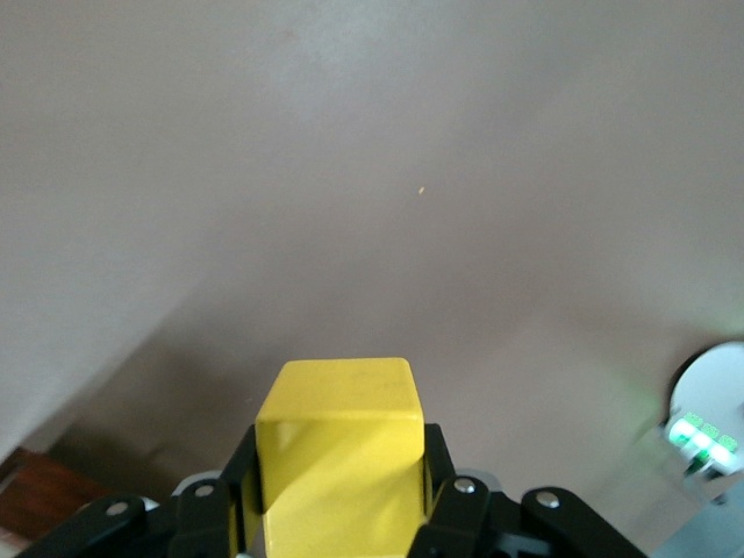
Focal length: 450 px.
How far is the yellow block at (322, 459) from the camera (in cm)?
13.0
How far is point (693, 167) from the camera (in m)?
0.53
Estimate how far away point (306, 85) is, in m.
0.44
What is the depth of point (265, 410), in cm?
12.9
